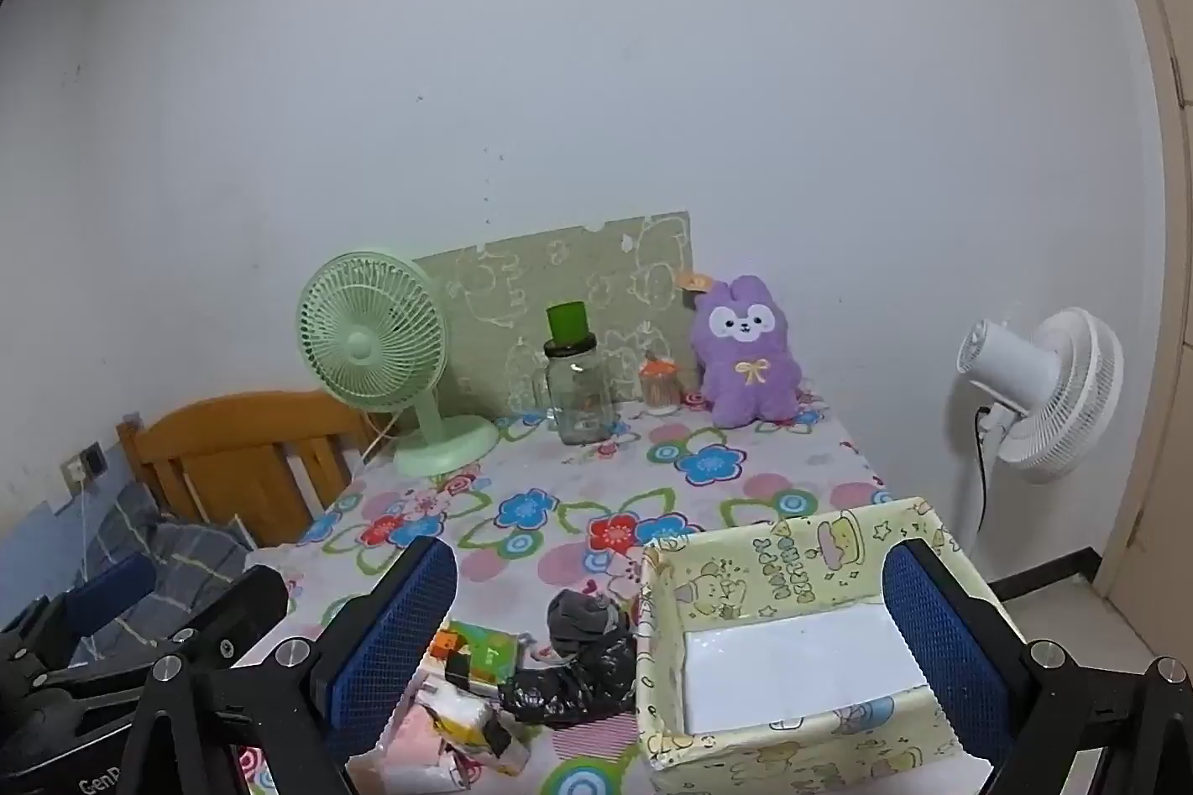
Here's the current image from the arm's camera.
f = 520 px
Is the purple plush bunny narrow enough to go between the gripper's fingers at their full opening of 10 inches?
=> yes
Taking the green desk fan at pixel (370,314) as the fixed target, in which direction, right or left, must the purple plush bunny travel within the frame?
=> left
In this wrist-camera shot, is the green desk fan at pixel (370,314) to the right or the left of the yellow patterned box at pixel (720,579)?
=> left
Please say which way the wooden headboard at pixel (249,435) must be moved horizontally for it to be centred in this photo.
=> right
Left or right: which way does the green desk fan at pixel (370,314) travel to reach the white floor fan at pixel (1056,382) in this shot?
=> right
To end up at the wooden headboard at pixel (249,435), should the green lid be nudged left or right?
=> left
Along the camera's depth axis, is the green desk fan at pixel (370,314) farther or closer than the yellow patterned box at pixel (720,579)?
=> farther
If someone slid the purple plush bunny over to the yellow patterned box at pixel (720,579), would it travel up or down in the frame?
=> down
